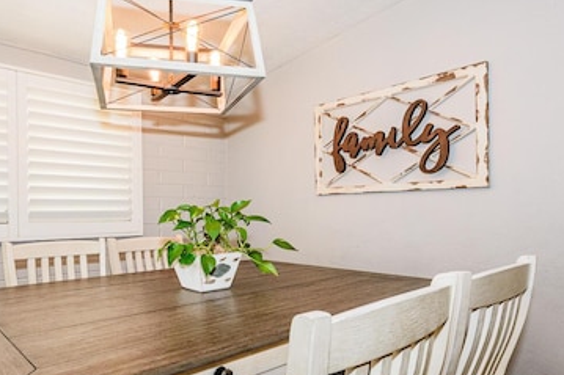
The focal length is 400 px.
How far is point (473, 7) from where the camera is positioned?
204 centimetres

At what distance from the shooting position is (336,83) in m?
2.56

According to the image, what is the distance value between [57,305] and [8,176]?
141 cm

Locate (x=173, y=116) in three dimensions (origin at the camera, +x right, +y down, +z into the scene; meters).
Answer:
(-0.87, -0.54, 3.05)

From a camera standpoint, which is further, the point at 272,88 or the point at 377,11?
the point at 272,88

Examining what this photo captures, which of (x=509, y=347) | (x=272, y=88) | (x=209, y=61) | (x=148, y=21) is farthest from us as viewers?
(x=272, y=88)

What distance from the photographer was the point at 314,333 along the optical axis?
0.53m

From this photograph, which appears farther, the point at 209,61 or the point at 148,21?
the point at 148,21

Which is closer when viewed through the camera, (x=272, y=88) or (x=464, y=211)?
(x=464, y=211)

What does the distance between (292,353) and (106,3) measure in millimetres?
1062

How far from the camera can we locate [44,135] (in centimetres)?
237

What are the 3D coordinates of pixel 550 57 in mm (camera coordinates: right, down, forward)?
(1110, -539, 1819)

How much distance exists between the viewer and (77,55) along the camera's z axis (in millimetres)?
2509

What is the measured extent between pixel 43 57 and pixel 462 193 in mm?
2578

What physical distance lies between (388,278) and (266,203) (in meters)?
1.37

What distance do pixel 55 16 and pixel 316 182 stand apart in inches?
70.8

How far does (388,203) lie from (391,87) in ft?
2.10

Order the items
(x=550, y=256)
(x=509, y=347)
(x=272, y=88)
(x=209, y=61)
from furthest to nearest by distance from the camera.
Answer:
(x=272, y=88) → (x=550, y=256) → (x=209, y=61) → (x=509, y=347)

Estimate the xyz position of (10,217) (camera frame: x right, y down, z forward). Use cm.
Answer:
(-162, 18, 219)

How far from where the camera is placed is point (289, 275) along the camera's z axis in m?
1.88

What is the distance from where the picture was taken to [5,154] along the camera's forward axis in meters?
2.19

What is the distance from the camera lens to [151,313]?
1140 millimetres

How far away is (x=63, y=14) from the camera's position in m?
2.06
